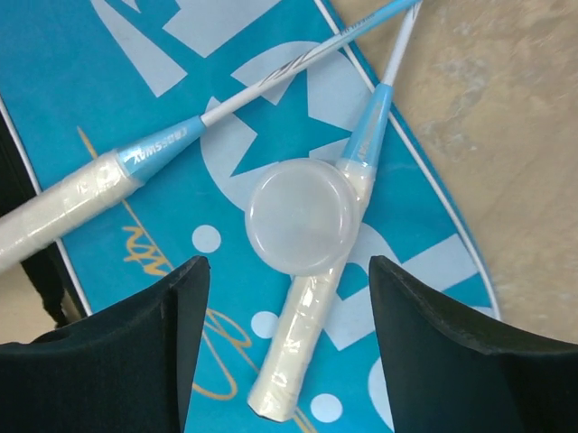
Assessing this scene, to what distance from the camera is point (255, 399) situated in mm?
238

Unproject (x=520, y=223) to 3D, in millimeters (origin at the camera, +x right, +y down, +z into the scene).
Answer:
(144, 4, 241)

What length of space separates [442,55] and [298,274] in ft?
0.490

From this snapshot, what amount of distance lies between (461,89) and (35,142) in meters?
0.251

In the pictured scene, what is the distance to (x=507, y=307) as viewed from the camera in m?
0.252

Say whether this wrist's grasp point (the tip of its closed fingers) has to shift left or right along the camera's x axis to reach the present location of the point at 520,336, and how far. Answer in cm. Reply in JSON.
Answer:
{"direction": "right", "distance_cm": 4.4}

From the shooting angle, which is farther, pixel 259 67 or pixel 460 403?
pixel 259 67

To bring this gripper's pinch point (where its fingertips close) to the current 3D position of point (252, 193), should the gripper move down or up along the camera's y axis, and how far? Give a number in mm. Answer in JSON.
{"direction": "up", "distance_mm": 31}

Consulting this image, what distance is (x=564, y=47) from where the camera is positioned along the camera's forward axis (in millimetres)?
220

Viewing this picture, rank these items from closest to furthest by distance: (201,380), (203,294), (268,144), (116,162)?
1. (203,294)
2. (116,162)
3. (268,144)
4. (201,380)

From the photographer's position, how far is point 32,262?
0.792ft

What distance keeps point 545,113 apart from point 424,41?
83 mm

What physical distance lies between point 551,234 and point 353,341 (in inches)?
5.56

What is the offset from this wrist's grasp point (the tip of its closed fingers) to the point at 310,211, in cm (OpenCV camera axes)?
(1.2, -2.0, 6.8)

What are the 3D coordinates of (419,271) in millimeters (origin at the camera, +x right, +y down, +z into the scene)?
(80, 34, 238)

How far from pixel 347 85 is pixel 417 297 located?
0.151 metres

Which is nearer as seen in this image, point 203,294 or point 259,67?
point 203,294

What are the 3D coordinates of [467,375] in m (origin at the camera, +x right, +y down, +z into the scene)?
(0.030, 0.027, 0.066)

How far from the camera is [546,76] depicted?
0.223 meters

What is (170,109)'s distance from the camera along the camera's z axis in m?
0.225

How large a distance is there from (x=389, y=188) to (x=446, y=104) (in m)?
0.059

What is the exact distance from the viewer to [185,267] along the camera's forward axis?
129 millimetres

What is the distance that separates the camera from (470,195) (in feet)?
0.781

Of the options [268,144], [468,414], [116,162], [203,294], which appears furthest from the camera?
[268,144]

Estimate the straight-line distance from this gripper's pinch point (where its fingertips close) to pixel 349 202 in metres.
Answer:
0.075

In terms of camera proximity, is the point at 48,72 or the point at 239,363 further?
the point at 239,363

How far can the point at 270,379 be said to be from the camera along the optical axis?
23.4cm
